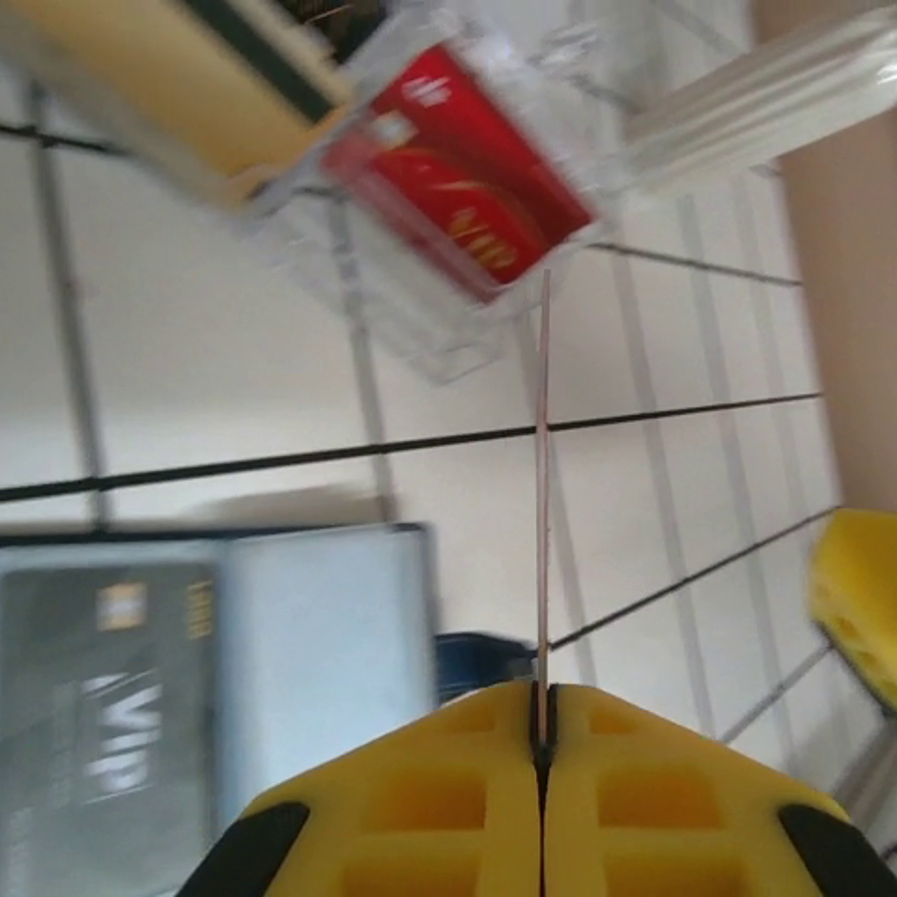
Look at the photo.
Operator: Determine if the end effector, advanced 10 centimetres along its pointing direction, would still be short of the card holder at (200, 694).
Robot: no
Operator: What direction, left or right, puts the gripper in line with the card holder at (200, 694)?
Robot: left
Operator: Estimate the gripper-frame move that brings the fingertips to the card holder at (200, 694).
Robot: left 9.5 centimetres, down 7.9 centimetres, forward 8.5 centimetres
